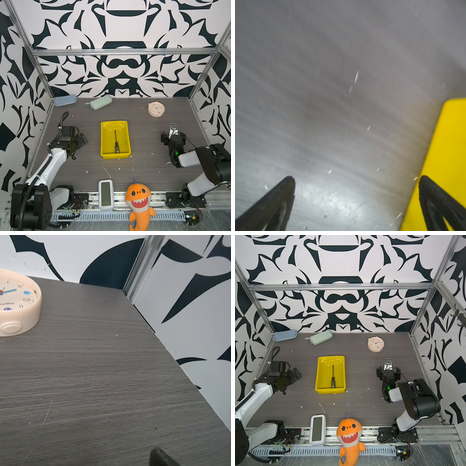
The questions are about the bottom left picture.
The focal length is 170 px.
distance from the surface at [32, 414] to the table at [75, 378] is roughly 0.07 m
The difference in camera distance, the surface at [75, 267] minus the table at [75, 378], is 0.21 m.
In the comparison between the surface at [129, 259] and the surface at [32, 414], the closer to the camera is the surface at [32, 414].
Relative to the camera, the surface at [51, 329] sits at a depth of 0.26 m.
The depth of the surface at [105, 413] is 0.20 m.
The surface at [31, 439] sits 0.14 m from the camera.
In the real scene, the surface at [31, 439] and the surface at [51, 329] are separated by 0.17 m, point to point.
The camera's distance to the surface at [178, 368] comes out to 0.32 m.
